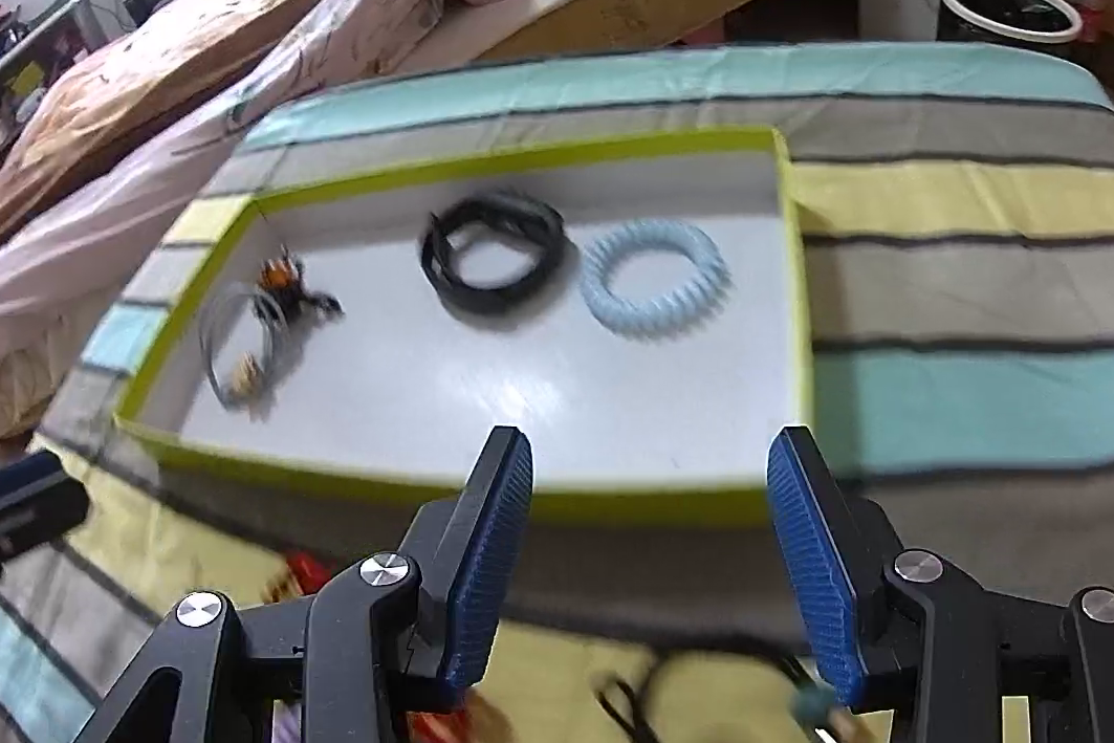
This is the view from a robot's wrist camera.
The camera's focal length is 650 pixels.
How far is the striped cloth at pixel (x=1025, y=372) from the black wristband at pixel (x=512, y=216) in cm?

20.8 cm

Not the length, the width: how wide is the black wristband in cm?

5.8 cm

Say the depth of the striped cloth. Report lengths in cm.

18.7 cm

distance from camera to the black wristband in cm?

26.8 cm

